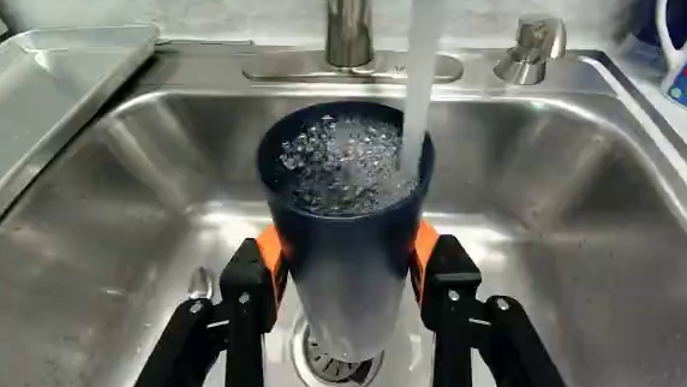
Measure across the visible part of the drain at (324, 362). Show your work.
Real size ≈ 10.0 cm
Endpoints: (291, 347), (369, 382)
Size in the image = sqrt((369 - 291)^2 + (382 - 347)^2) = 85 px
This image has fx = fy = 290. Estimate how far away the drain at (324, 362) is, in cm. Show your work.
Depth = focal length * real size / size in the image = 290 * 10.0 / 85 = 34.1 cm
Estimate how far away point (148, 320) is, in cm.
35.0
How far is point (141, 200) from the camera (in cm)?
35.8
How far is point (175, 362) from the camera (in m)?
0.10
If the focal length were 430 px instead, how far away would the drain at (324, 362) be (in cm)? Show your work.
Depth = focal length * real size / size in the image = 430 * 10.0 / 85 = 50.6 cm
